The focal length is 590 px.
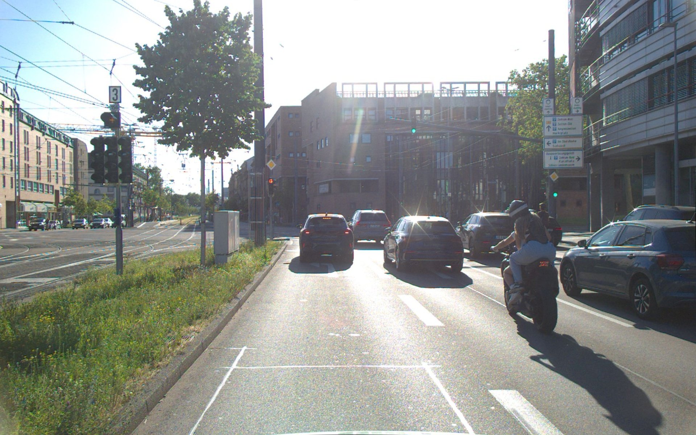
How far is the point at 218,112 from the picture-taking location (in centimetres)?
1333

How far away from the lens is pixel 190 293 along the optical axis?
30.6 ft

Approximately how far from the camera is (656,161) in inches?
1055

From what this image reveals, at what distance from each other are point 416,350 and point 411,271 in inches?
349

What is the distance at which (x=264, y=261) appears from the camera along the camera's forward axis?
16.4 metres

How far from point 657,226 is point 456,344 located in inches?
167

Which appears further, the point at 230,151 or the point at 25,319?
the point at 230,151

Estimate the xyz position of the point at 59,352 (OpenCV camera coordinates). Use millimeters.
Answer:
(-2788, 1247, 5542)

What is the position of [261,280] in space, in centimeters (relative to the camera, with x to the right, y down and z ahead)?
(-197, 134, 1250)

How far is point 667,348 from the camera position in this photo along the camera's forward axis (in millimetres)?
6818

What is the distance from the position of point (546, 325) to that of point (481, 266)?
9081mm

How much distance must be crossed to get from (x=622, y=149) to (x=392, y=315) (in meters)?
24.9

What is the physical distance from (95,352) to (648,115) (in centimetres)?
2701

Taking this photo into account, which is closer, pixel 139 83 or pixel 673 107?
pixel 139 83

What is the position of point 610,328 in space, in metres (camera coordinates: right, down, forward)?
(3.50, 1.49, 7.96)

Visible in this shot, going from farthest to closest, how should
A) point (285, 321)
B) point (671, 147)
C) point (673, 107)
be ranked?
1. point (671, 147)
2. point (673, 107)
3. point (285, 321)

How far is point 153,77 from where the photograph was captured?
12.7 metres

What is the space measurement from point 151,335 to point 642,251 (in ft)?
23.8

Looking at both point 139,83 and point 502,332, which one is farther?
point 139,83

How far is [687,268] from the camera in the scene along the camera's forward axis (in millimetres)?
8380

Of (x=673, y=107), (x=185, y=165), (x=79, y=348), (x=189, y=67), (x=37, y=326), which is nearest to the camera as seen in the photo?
(x=79, y=348)

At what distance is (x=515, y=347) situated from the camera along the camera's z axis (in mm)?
6722

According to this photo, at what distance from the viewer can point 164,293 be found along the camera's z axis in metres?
9.66
